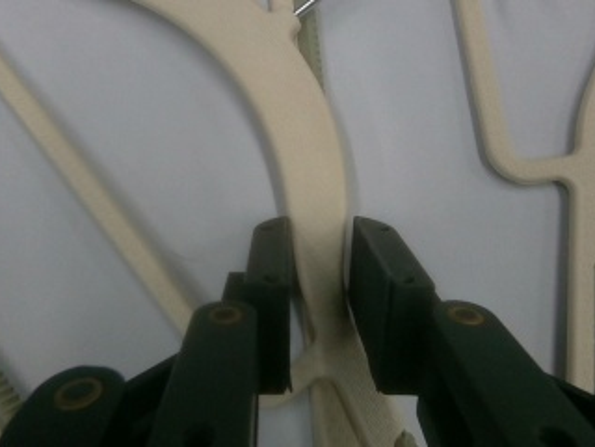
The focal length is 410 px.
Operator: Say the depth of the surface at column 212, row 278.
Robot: ~9.9cm
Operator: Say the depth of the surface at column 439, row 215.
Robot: ~11.6cm
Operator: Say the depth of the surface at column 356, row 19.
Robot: ~12.1cm
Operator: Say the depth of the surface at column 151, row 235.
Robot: ~10.7cm
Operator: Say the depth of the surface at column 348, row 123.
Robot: ~11.7cm
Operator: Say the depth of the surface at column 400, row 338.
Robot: ~7.0cm
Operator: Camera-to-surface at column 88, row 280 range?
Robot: ~10.4cm
